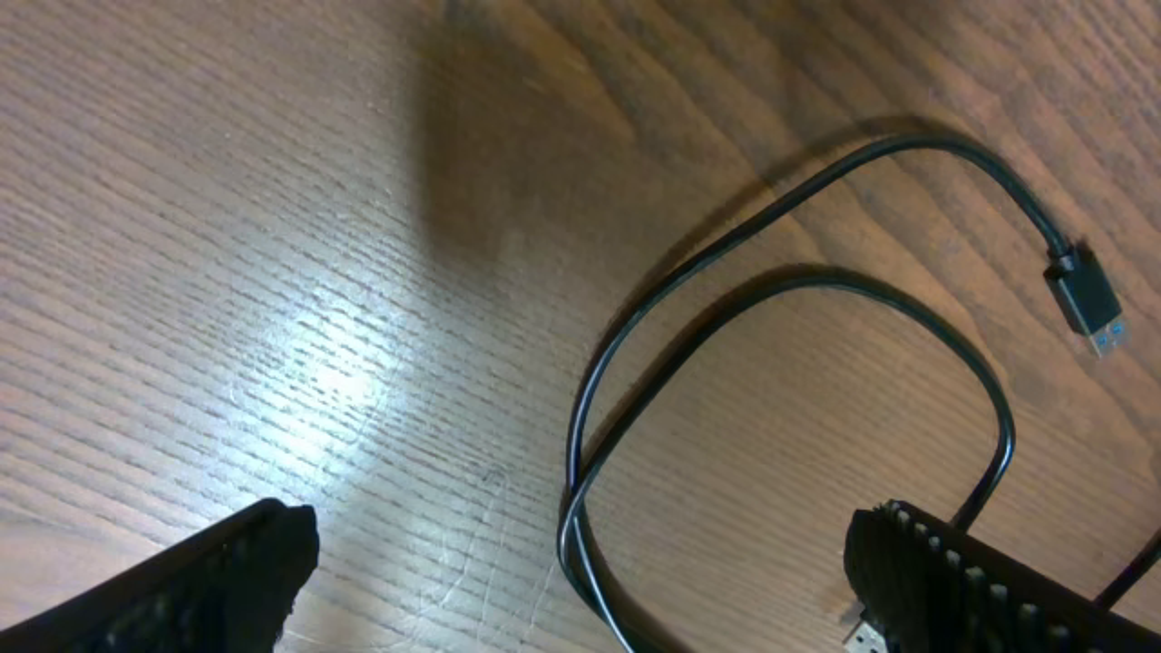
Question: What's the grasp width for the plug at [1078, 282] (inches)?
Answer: 0.7

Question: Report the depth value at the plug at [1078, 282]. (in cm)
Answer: 19.5

